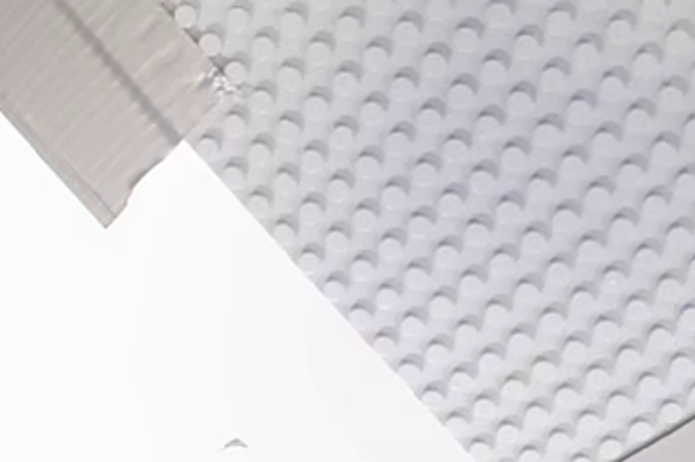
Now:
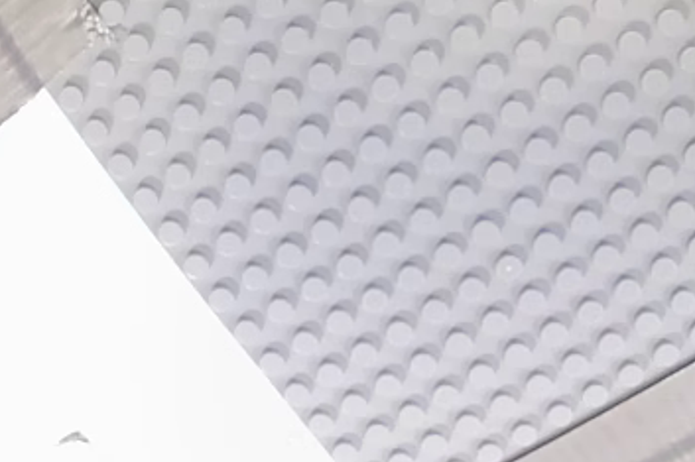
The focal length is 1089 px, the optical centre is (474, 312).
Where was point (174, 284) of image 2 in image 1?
[316, 306]
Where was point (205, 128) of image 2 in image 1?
[331, 170]
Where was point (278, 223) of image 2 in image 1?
[405, 248]
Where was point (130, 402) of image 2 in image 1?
[285, 411]
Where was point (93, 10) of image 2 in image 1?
[219, 72]
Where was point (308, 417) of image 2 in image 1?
[445, 420]
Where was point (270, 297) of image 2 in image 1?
[403, 315]
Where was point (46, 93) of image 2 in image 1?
[186, 144]
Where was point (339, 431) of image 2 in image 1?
[474, 432]
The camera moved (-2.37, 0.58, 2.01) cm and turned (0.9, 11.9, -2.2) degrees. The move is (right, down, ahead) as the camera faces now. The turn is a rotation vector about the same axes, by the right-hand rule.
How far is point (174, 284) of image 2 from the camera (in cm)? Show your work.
In image 1: (316, 306)
Lens distortion: too large to triangulate
Estimated depth ~ 20.0 cm
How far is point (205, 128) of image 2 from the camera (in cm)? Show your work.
In image 1: (331, 170)
Lens distortion: too large to triangulate
Estimated depth ~ 18.7 cm
